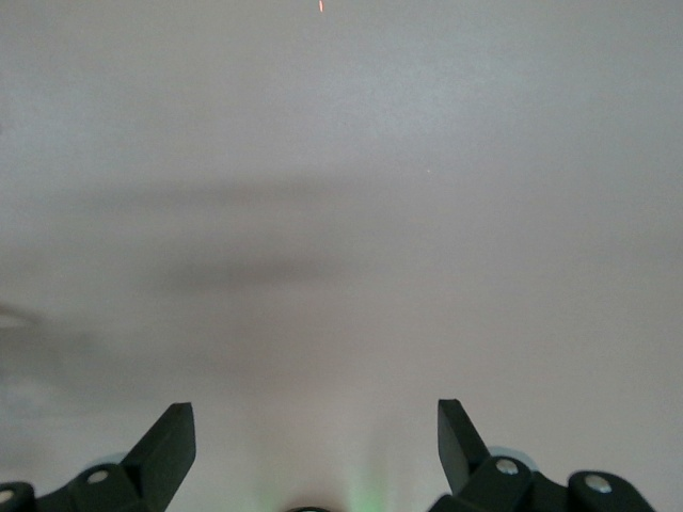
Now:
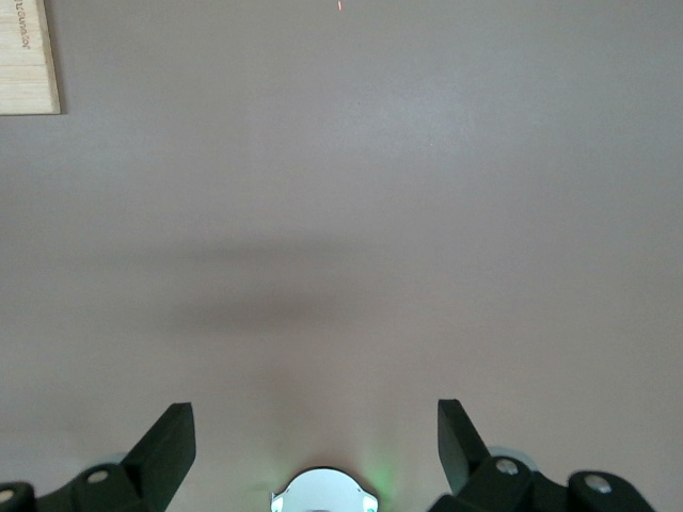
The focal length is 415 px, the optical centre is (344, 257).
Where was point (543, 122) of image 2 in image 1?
[555, 147]
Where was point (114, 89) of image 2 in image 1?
[52, 106]
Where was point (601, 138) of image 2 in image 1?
[619, 165]
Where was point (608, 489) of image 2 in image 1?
on the gripper
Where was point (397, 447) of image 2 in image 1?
[386, 488]
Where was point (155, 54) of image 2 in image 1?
[98, 66]
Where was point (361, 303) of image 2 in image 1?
[347, 345]
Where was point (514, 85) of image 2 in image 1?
[524, 105]
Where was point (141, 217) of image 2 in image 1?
[95, 253]
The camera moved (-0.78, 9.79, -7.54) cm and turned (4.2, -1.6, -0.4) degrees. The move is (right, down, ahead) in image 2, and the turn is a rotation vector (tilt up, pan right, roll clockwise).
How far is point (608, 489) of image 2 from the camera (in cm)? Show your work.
Match in image 1: it moves with the camera, so can't triangulate
Depth ≈ 9.2 cm
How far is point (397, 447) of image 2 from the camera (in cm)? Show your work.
Match in image 1: (386, 488)
Lens distortion: small
With the camera's turn undone = (386, 488) rotated by (-4.2, 1.6, 0.4) degrees = (398, 531)
Shift in y = 531 - 447 = 84 px
Pixels from centre = 531 - 257 = 274 px
Depth = (focal length × move down - pixels from centre × move ahead) / shift = (415 × 9.79 - 274 × (-7.54)) / 84 = (4062.85 - (-2065.96)) / 84 = 6128.81 / 84 = 73.0 cm
